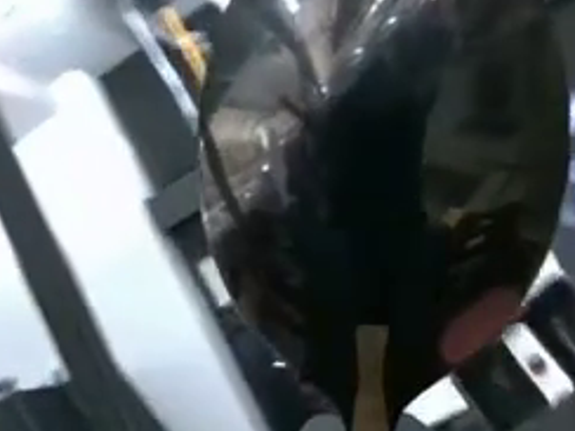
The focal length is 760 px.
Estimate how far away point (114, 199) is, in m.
3.85
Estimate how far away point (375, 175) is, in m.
0.09
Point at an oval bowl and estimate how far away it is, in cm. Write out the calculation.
Position in the image: (385, 130)
Opposite edges: (202, 158), (567, 149)
Size in pixels = √((567 − 202)² + (158 − 149)²) = 365 px
True size ≈ 4.5 cm
Distance = focal length × true size / size in pixels = 760 × 4.5 / 365 = 9.4 cm
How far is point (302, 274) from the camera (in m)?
0.10
